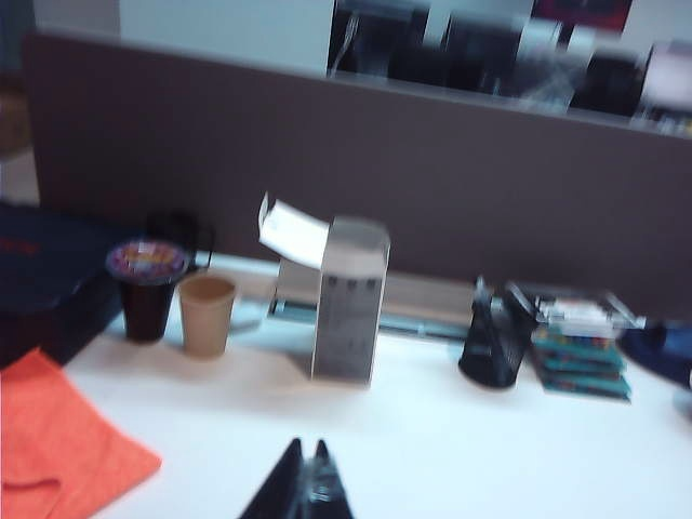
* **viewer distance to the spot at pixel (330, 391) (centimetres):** 62.6
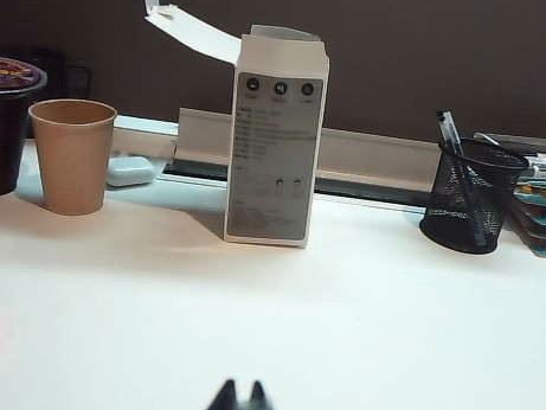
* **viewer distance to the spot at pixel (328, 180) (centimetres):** 67.7
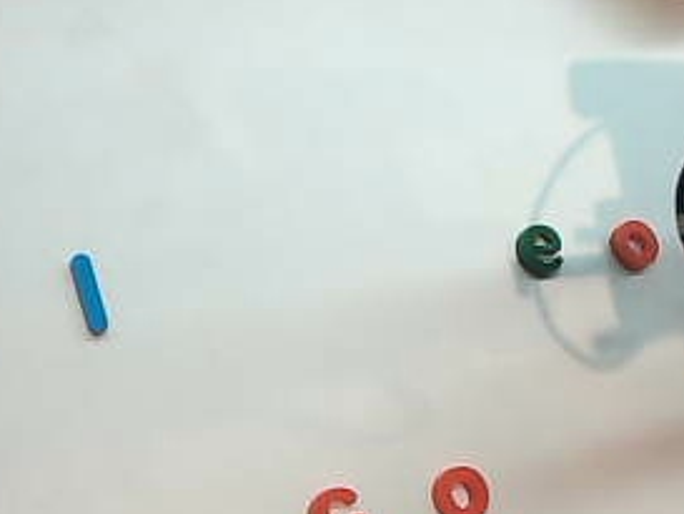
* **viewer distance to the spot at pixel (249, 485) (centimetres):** 45.5
